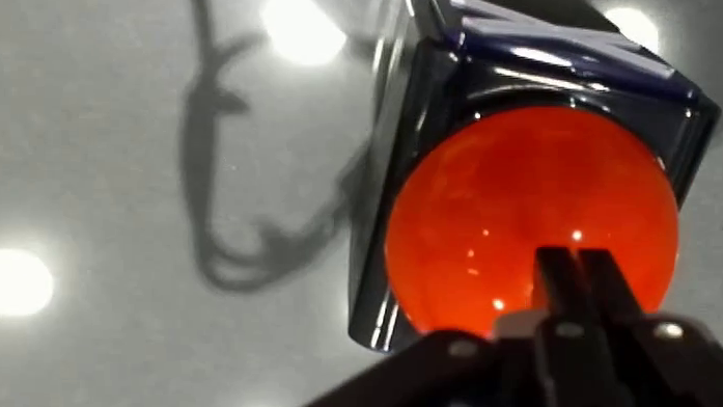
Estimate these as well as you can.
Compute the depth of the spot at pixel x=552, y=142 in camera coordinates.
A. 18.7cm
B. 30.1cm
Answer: A
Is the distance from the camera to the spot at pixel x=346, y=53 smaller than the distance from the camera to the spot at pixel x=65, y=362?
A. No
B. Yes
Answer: B
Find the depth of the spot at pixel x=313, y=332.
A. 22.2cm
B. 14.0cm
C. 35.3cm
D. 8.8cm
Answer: C
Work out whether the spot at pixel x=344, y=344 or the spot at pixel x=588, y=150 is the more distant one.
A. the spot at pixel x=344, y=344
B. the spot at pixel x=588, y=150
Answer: A
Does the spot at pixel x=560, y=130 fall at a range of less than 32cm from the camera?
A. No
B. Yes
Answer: B
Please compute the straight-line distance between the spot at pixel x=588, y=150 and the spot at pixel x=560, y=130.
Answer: 0.9cm
